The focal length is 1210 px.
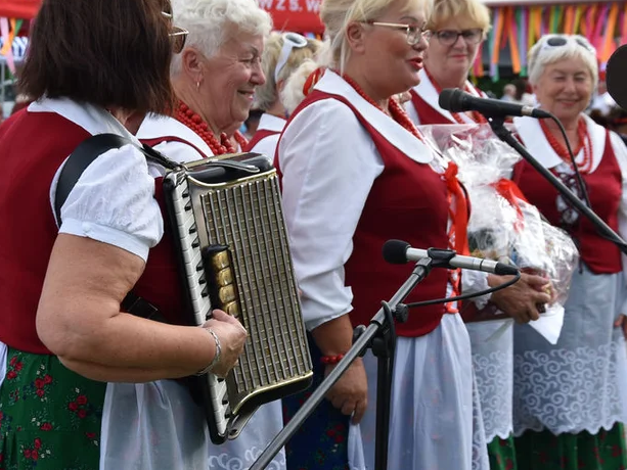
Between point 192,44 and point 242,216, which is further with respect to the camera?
point 192,44

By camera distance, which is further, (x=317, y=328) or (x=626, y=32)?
(x=626, y=32)

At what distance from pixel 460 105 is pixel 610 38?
28.2ft

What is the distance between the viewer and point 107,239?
2052mm

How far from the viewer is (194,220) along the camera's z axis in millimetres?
2220

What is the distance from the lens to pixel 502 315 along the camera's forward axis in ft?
13.7

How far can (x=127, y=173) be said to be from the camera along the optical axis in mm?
2115

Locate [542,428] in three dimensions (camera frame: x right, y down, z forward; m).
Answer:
(0.92, 0.78, 4.85)

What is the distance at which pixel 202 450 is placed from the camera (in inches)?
93.0

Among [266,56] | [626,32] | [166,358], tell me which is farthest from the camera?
[626,32]

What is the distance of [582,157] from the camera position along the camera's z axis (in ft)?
16.2

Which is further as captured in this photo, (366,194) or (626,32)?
(626,32)

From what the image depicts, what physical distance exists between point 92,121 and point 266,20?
124 cm

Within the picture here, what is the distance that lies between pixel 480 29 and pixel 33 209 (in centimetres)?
284

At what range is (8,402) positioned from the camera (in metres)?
2.31

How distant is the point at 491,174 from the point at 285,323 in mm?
1452

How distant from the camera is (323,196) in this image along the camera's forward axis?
10.4ft

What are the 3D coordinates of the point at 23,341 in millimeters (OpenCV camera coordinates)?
(-550, 202, 2282)

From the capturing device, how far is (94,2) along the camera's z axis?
221cm

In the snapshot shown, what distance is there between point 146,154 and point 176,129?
784 millimetres

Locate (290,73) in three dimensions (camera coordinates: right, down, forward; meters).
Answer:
(-0.09, -0.66, 4.96)

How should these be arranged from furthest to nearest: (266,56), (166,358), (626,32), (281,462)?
(626,32)
(266,56)
(281,462)
(166,358)

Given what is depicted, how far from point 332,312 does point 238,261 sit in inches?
31.9
